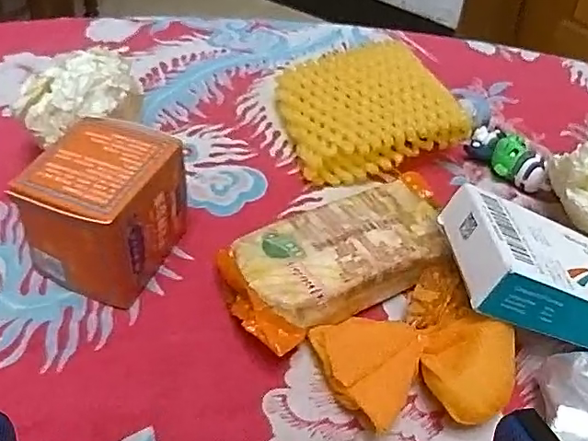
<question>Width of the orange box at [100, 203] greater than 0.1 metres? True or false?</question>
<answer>false</answer>
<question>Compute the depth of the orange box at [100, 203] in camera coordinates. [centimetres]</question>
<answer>17.6</answer>
